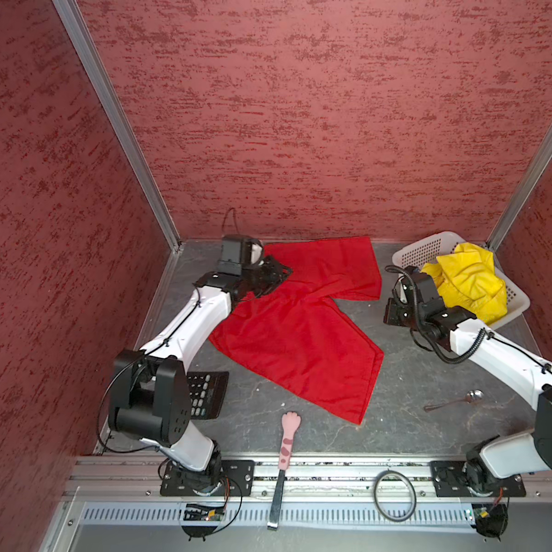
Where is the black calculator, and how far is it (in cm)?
(210, 386), 86.3 cm
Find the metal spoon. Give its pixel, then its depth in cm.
(476, 394), 85.8 cm
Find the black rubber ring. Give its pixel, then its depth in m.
(412, 491), 0.728 m
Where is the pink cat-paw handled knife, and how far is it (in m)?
(290, 421), 0.813 m
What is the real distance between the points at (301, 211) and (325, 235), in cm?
14.8
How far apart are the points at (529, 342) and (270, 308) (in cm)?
81.6
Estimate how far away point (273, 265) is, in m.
0.776
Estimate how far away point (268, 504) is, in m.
0.711
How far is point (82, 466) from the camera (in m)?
0.778
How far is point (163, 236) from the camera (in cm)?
121.4
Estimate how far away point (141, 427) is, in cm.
45.1
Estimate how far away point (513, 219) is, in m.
1.164
